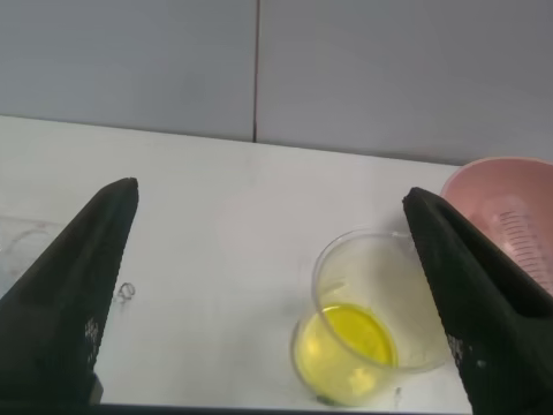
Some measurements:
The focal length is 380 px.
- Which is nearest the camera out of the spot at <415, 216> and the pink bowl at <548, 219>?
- the spot at <415, 216>
